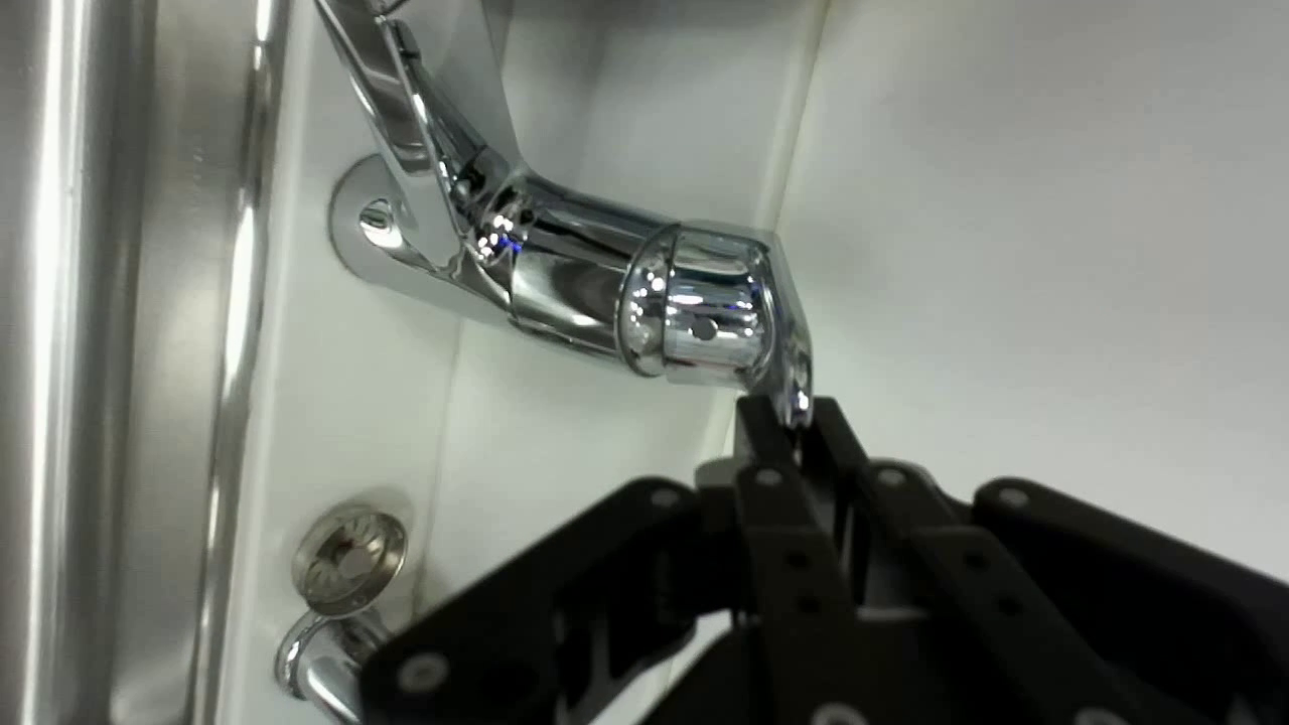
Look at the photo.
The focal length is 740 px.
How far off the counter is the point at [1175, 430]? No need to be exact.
Around 11 inches
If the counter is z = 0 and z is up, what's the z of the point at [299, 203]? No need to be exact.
Around 0 inches
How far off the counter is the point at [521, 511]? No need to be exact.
Around 2 inches
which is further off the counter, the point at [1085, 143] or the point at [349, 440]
The point at [1085, 143]
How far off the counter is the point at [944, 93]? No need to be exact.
Around 8 inches
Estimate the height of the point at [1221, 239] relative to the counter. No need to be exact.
Around 11 inches
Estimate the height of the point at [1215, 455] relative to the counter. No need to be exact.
Around 12 inches
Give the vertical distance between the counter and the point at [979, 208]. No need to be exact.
Around 9 inches
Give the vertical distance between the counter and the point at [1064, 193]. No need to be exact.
Around 10 inches
